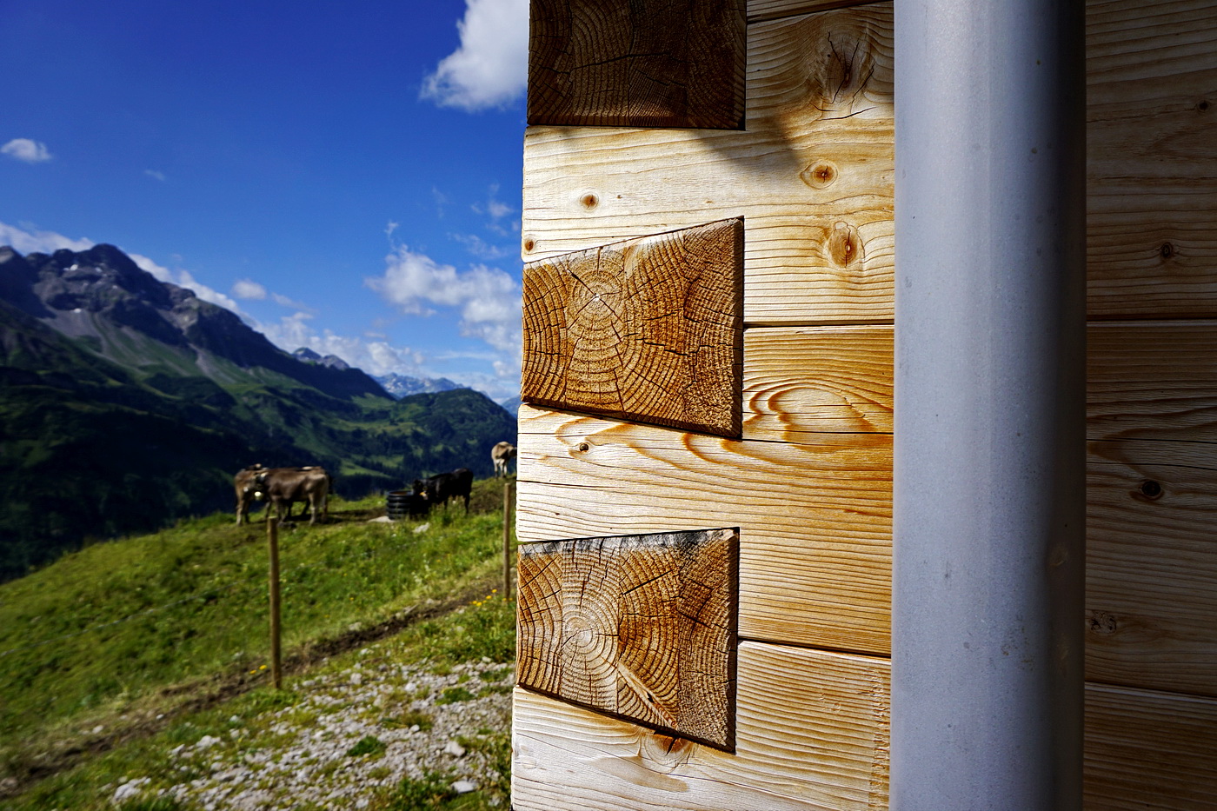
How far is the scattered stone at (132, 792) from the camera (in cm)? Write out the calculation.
Edges: (112, 796), (150, 781)
Actual size ≈ 32.5 cm
Size in the image = √((150 - 112)² + (796 - 781)²) = 41 px
Focal length ≈ 590 px
Depth = focal length × actual size / size in the image = 590 × 32.5 / 41 = 467.7 cm
